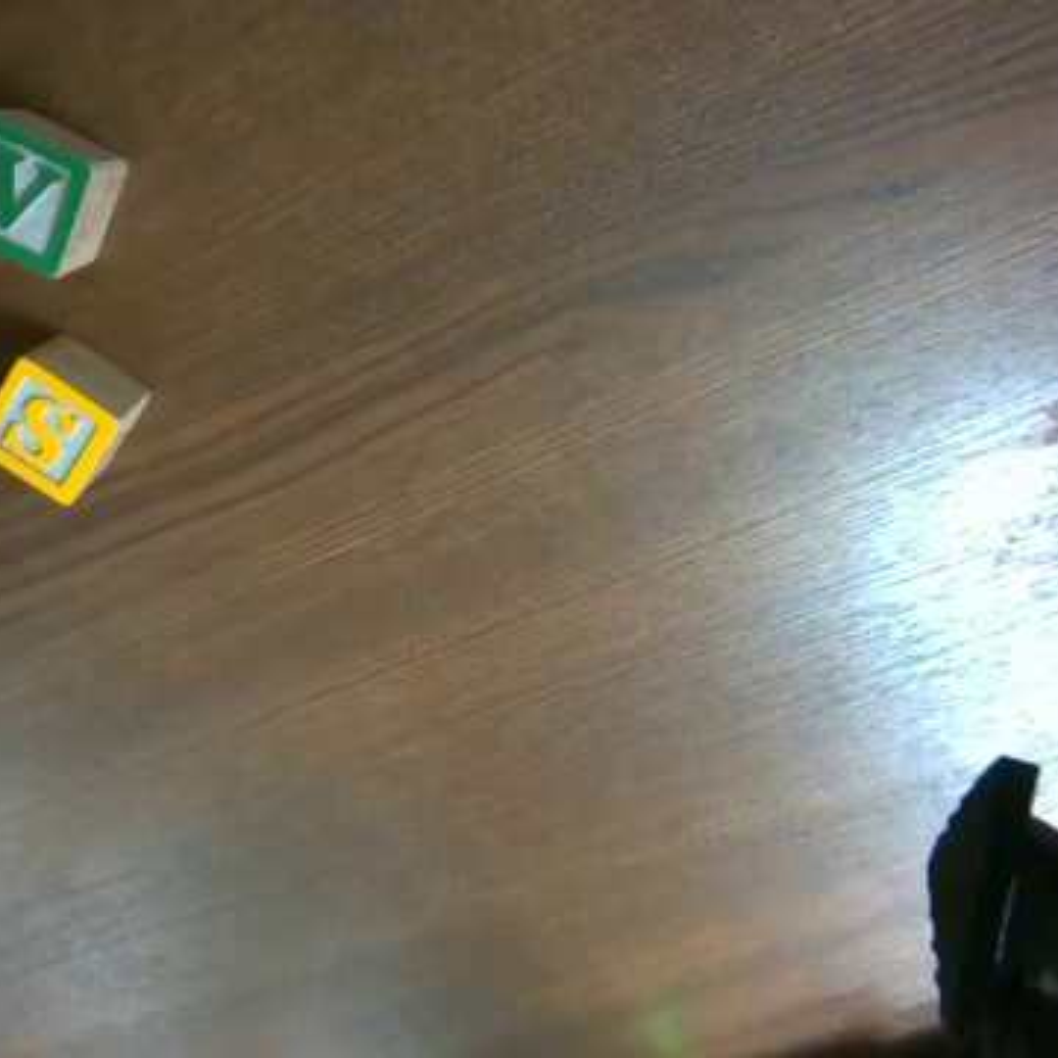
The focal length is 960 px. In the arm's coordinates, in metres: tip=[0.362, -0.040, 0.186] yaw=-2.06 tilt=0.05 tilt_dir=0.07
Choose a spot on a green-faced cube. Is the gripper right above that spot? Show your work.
Green-faced cube: at (36, 177)
Going straight down, the gripper lands at: (413, 394)
Error right in the picture: about -0.091 m
Error up in the picture: about 0.059 m
Picture right, in the arm's axes = (cos(yaw), sin(yaw)) = (cos(-2.06), sin(-2.06)) = (-0.470, -0.883)
Picture up, in the arm's axes = (-sin(yaw), cos(yaw)) = (0.883, -0.470)
Move = error right * picture right + error up * picture up = -0.091 * (-0.470, -0.883) + 0.059 * (0.883, -0.470) = (0.095, 0.053) m
New position = tip + move = (0.362, -0.040) + (0.095, 0.053) = (0.457, 0.013) m
Length of the move = sqrt(0.095^2 + 0.053^2) = 0.109 m
Lined up (within 0.02 m)? 0.109 >= 0.02, so no
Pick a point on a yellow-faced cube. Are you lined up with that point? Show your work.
Yellow-faced cube: at (69, 401)
Going straight down, the gripper lands at: (413, 394)
Error right in the picture: about -0.090 m
Error up in the picture: about 0.004 m
Picture right, in the arm's axes = (cos(yaw), sin(yaw)) = (cos(-2.06), sin(-2.06)) = (-0.470, -0.883)
Picture up, in the arm's axes = (-sin(yaw), cos(yaw)) = (0.883, -0.470)
Move = error right * picture right + error up * picture up = -0.090 * (-0.470, -0.883) + 0.004 * (0.883, -0.470) = (0.046, 0.078) m
New position = tip + move = (0.362, -0.040) + (0.046, 0.078) = (0.408, 0.038) m
Length of the move = sqrt(0.046^2 + 0.078^2) = 0.091 m
Lined up (within 0.02 m)? 0.091 >= 0.02, so no
